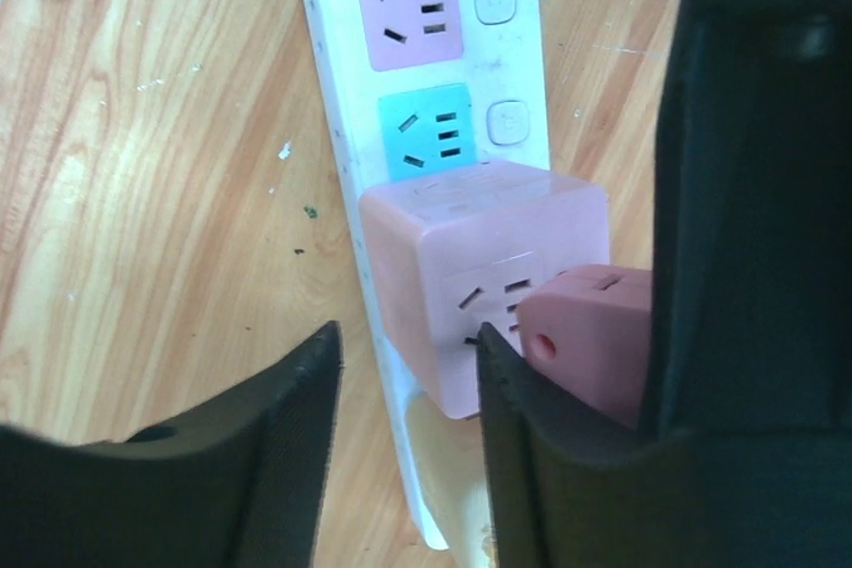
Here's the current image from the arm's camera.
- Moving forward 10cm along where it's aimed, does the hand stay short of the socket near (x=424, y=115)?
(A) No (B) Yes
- A
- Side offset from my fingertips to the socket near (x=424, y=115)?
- right: 0.4cm
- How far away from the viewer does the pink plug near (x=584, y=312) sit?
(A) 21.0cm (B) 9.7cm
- B
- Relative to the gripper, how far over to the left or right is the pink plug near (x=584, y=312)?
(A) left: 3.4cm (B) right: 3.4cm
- B
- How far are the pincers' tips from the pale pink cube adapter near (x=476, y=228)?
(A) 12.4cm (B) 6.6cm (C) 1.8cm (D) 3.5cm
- D
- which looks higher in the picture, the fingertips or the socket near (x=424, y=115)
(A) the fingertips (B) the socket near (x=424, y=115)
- B
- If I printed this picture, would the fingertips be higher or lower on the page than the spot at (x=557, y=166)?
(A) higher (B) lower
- B
